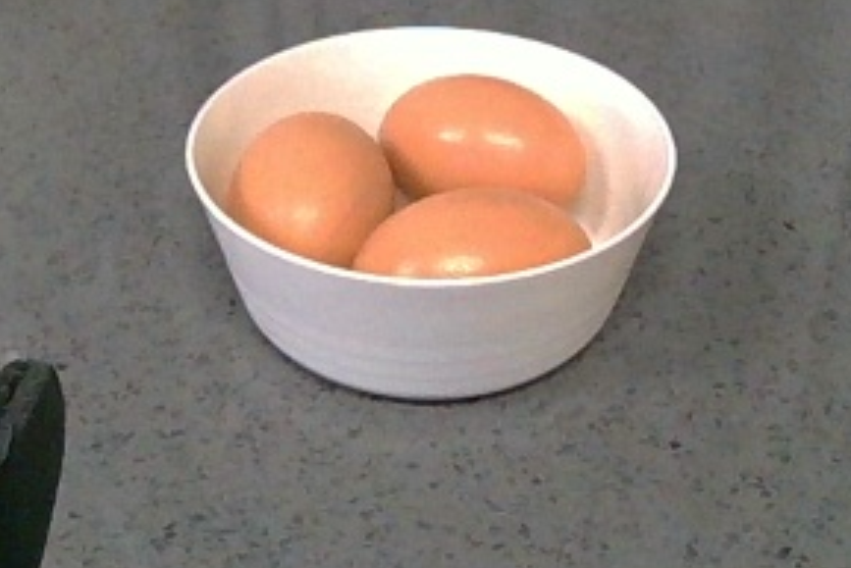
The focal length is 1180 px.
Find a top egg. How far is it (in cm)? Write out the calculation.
Location: (463, 130)
Opposite edges: (380, 134), (581, 142)
Size in the image = √((581 - 380)² + (142 - 134)²) = 201 px
Physical size ≈ 5.4 cm
Depth = focal length · physical size / size in the image = 1180 · 5.4 / 201 = 31.7 cm
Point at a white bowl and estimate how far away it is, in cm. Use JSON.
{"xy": [393, 336], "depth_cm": 25.2}
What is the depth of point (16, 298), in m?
0.305
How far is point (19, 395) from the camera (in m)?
0.092
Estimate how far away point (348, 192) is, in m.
0.281
